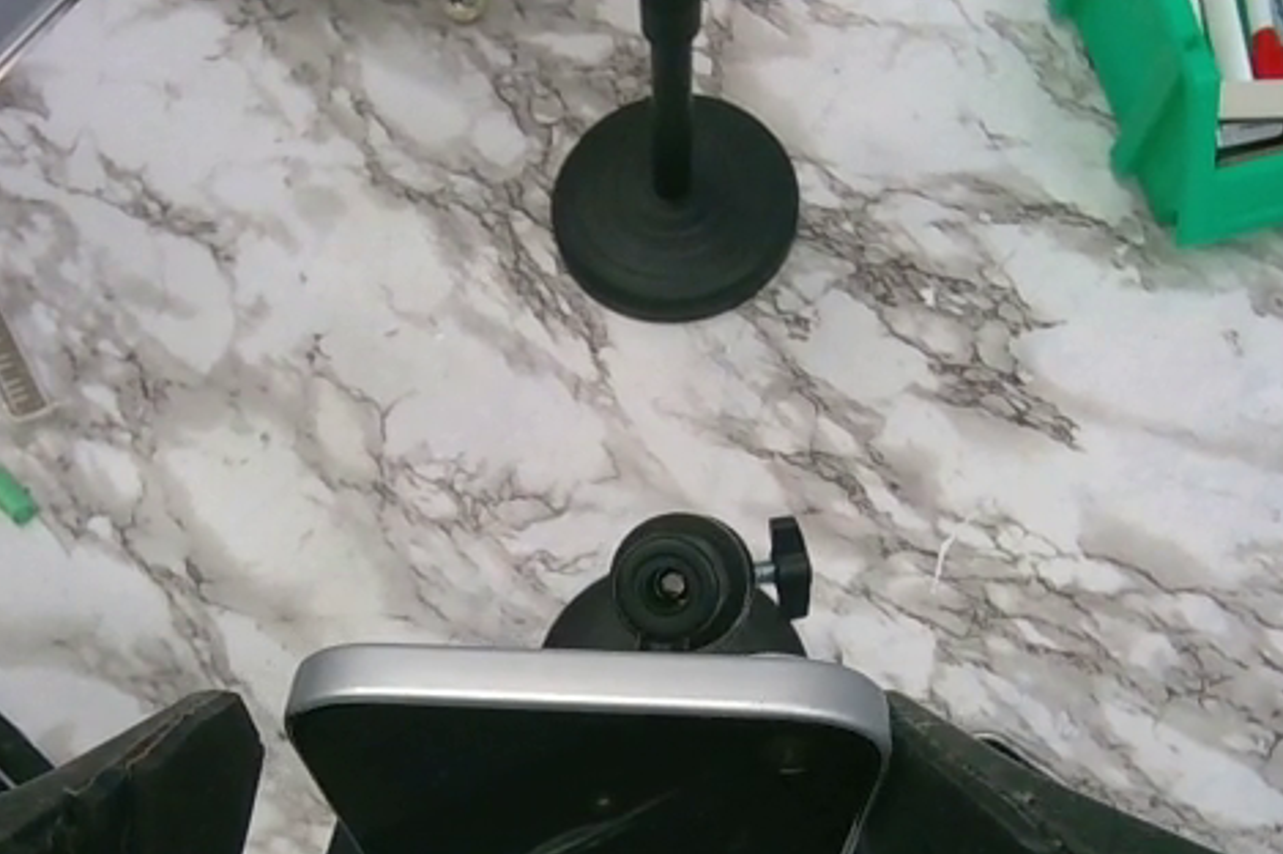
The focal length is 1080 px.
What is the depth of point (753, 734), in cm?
11.7
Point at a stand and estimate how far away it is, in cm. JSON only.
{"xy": [674, 203], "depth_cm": 47.2}
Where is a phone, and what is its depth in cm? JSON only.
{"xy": [600, 833], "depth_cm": 14.0}
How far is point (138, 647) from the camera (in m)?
0.470
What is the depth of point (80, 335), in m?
0.514
